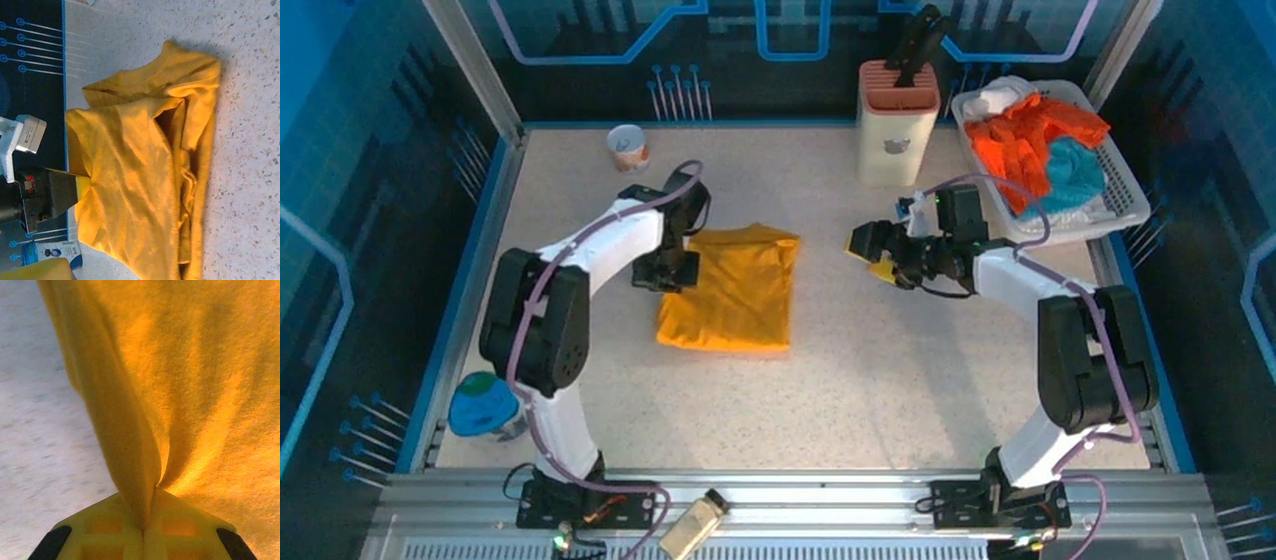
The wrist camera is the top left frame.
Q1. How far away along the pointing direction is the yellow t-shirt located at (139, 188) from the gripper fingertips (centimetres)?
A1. about 19.4 centimetres

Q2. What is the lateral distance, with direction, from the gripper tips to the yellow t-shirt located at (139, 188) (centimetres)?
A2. 4.2 centimetres to the left

